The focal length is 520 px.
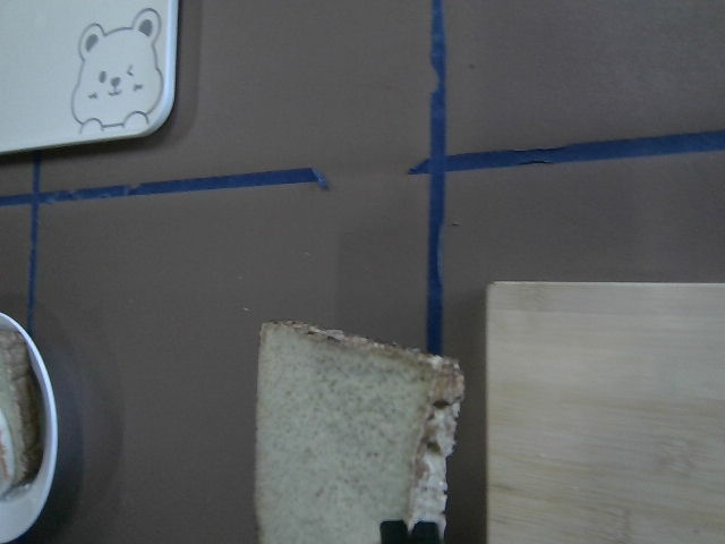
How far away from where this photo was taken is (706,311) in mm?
252

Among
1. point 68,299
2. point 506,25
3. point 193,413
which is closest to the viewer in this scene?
point 506,25

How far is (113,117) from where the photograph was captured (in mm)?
453

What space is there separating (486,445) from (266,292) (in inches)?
7.16

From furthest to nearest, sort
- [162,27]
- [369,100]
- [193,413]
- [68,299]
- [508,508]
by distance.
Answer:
[68,299] > [162,27] > [193,413] > [369,100] > [508,508]

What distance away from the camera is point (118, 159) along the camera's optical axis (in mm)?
452

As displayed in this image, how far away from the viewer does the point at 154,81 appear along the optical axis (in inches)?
17.11

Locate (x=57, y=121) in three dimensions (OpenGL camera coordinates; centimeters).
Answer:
(-28.6, 13.8, -48.7)

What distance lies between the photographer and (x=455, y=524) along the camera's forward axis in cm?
30.7

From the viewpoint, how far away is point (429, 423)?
165 mm

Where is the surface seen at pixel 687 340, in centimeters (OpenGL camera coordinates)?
(15.7, -3.4, -25.5)

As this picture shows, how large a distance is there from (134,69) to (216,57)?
8.8 cm

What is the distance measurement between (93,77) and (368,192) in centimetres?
30.0

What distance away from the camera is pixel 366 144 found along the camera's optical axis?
350 mm

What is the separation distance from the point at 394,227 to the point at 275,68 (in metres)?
0.155

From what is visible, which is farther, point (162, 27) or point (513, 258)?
point (162, 27)

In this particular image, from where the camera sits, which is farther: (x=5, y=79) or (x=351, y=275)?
(x=5, y=79)

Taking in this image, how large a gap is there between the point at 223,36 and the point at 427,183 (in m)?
0.212

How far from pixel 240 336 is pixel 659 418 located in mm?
270

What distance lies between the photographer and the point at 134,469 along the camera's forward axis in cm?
42.2

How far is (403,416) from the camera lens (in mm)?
170

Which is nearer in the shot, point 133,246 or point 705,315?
point 705,315

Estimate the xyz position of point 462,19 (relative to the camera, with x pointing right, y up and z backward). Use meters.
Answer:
(0.061, 0.156, -0.326)
